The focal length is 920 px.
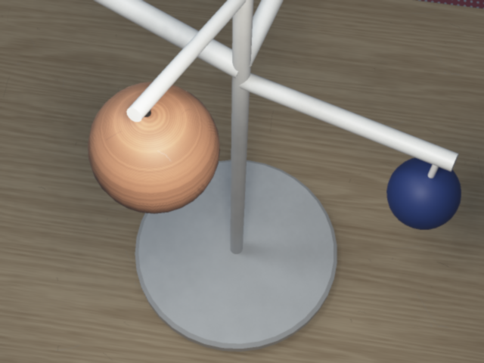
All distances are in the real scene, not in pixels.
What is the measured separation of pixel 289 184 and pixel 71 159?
181 mm

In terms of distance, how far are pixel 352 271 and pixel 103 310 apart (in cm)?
19.5

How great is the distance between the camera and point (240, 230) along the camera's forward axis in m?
0.673

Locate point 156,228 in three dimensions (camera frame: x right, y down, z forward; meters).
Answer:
(-0.067, 0.037, 0.723)

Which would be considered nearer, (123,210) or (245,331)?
(245,331)

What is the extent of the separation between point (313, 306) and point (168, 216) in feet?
0.439

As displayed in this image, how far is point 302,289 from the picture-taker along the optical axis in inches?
27.69

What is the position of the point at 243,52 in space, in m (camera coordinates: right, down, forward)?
(0.001, -0.065, 0.463)

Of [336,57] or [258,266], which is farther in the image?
[336,57]

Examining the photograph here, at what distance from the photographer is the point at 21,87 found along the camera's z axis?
2.602 feet

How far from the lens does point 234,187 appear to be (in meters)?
0.607

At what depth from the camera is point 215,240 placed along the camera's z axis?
719 mm

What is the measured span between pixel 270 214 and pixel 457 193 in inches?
10.20

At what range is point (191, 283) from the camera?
704 millimetres

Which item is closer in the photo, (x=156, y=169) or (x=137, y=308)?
(x=156, y=169)

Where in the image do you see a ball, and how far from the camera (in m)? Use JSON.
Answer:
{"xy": [154, 150], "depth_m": 0.371}

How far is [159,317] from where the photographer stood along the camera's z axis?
69.9 cm

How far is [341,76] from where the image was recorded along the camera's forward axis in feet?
2.634
